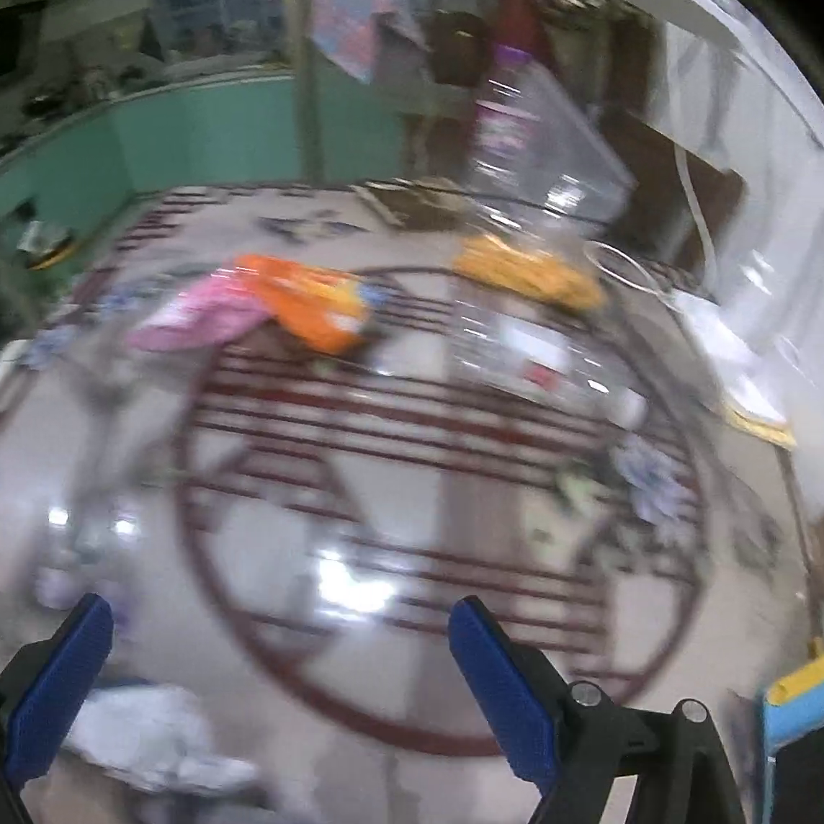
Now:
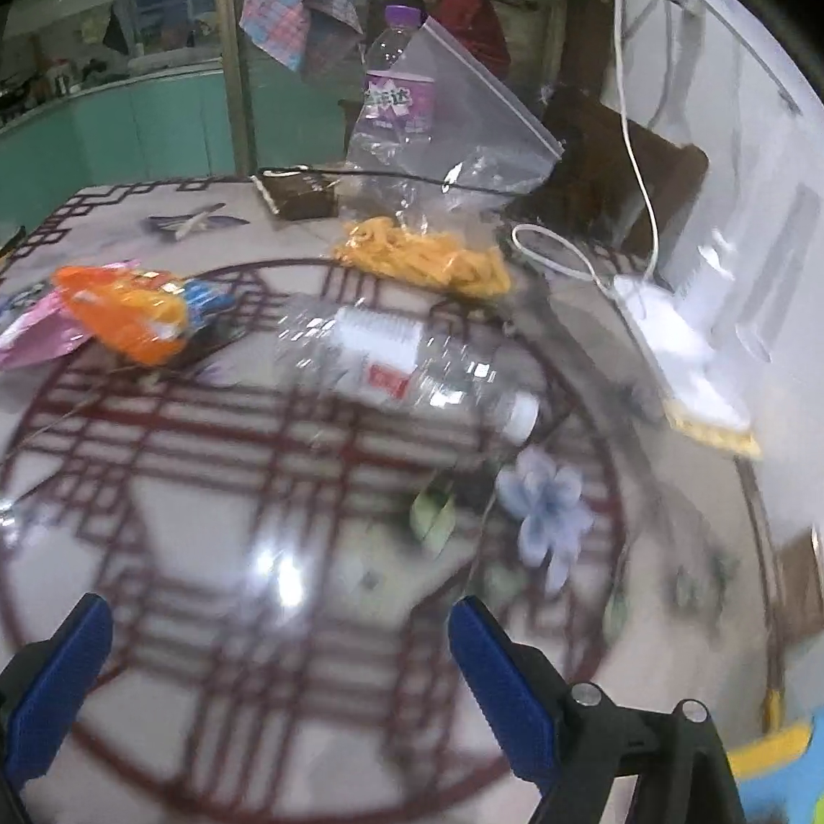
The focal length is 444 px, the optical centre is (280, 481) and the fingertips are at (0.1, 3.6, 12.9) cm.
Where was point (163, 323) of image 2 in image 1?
[340, 314]
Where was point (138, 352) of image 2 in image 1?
[320, 340]
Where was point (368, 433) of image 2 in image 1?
[518, 419]
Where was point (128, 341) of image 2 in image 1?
[315, 328]
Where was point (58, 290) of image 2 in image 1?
[241, 276]
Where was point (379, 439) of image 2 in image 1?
[528, 424]
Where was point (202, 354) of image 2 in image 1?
[360, 346]
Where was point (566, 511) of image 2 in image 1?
[663, 484]
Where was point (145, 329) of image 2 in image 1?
[328, 319]
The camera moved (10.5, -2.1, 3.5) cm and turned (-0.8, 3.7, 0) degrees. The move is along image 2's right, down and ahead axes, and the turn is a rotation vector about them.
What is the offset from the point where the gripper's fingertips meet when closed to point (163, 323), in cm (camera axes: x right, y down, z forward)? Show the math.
Same point in image 1: (340, 314)
Lens distortion: too large to triangulate
Depth by eye: about 27.6 cm
Right of the camera: about -7.9 cm
Down from the camera: about -10.6 cm
From the fingertips = (right, down, depth) - fingertips = (-7.9, -10.6, 27.6) - (0.1, 3.6, 12.9) = (-8.0, -14.2, 14.7) cm
Would the fingertips close on that exact spot? no
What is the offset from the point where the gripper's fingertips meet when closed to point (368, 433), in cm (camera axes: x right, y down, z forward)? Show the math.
Same point in image 1: (518, 419)
Lens distortion: too large to triangulate
Depth by eye: about 27.5 cm
Right of the camera = (x - centre x) * depth / focal length = (368 - 280) * 27.5 / 444 = 5.5 cm
Down from the camera = (y - centre y) * depth / focal length = (433 - 481) * 27.5 / 444 = -3.0 cm
From the fingertips = (right, down, depth) - fingertips = (5.5, -3.0, 27.5) - (0.1, 3.6, 12.9) = (5.4, -6.6, 14.6) cm
Would the fingertips close on that exact spot? no
